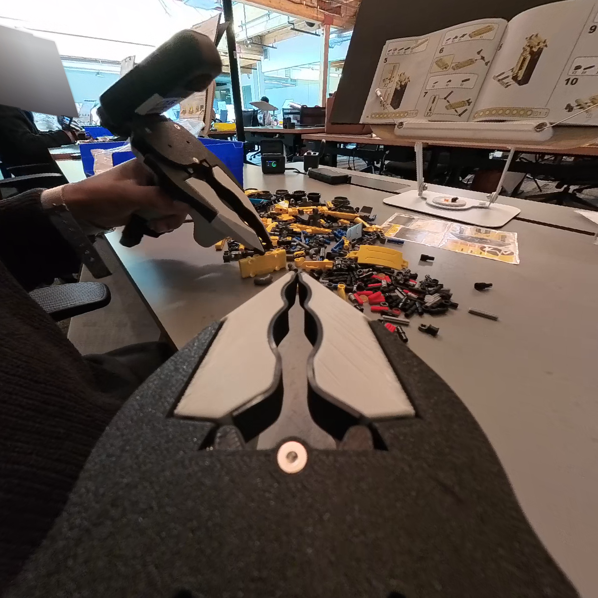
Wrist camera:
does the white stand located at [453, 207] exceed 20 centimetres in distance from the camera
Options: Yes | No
Yes
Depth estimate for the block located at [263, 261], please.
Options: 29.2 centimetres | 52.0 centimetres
29.2 centimetres
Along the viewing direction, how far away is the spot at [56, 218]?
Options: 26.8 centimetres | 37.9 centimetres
26.8 centimetres
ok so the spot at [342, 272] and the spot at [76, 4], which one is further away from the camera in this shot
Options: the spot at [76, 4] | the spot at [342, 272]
the spot at [76, 4]
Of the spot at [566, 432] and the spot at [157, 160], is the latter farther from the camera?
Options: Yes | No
Yes
